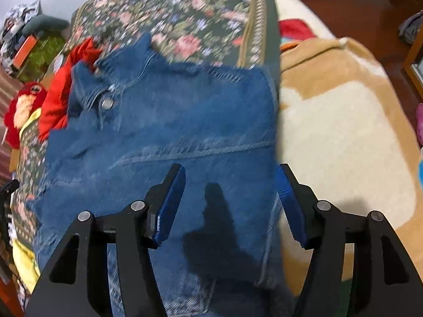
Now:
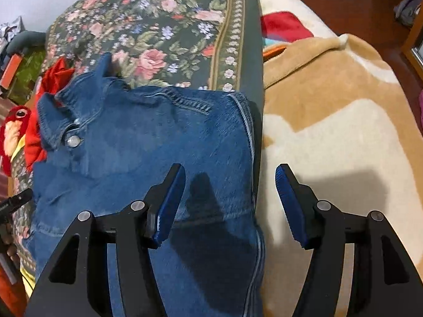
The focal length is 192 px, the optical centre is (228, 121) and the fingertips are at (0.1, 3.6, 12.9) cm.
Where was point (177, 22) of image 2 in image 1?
[209, 17]
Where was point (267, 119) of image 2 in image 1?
[283, 91]
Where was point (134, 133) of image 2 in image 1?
[172, 96]
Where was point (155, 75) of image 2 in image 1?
[192, 55]
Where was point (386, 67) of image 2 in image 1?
[377, 65]
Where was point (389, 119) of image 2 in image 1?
[377, 98]
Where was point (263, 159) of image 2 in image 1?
[279, 117]
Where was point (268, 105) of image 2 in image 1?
[284, 82]
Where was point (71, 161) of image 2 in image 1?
[101, 122]
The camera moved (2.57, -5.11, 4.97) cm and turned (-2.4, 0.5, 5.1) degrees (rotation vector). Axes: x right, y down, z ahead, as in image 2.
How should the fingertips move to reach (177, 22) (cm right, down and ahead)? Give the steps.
In image 1: (209, 17)
Lens distortion: too large to triangulate
Estimated depth ~ 27.6 cm
Right of the camera ~ -8.3 cm
Down from the camera ~ -16.1 cm
From the fingertips = (right, down, depth) - fingertips = (-8.3, -16.1, 27.6) - (0.1, 3.6, 12.9) = (-8.4, -19.7, 14.7) cm
Between the fingers? no
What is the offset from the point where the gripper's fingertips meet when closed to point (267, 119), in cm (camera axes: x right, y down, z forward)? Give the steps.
In image 1: (283, 91)
Lens distortion: small
Without the rotation = (283, 91) rotated by (2.4, -0.5, -5.1) degrees = (278, 78)
Shift in y = 78 - 119 = -41 px
Pixels from centre = 78 - 121 = -43 px
Depth = (focal length * move down - pixels from centre * move ahead) / shift = (192 * (-5.11) - (-43) * 4.97) / (-41) = (-981.12 - (-213.71)) / (-41) = -767.41 / (-41) = 18.7 cm
Right of the camera = (x - centre x) * depth / focal length = (267 - 228) * 18.7 / 192 = 3.8 cm
Down from the camera = (y - centre y) * depth / focal length = (119 - 121) * 18.7 / 192 = -0.2 cm
From the fingertips = (right, down, depth) - fingertips = (3.8, -0.2, 18.7) - (0.1, 3.6, 12.9) = (3.7, -3.8, 5.8) cm
Between the fingers? no
